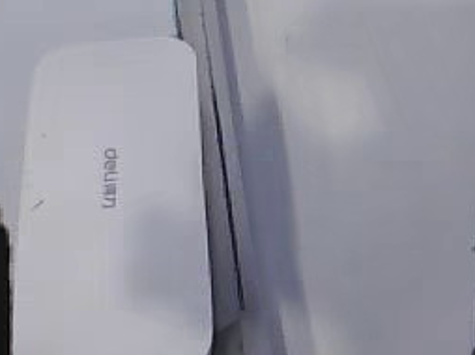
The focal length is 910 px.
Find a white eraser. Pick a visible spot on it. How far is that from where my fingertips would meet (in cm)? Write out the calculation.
Where the fingertips would meet: pixel (238, 258), depth ≈ 12.1 cm
White eraser: pixel (113, 213), depth ≈ 29.7 cm
Ahead = object depth - fingertip depth = 29.7 - 12.1 = 17.6 cm
Right of the fingertips ≈ -4.2 cm
Down from the fingertips ≈ 2.2 cm
Distance = √(ahead² + right² + down²) = √(17.6² + (-4.2)² + 2.2²) = 18.2 cm
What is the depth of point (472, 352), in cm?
30.2
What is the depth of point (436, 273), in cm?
31.9
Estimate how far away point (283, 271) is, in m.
0.32
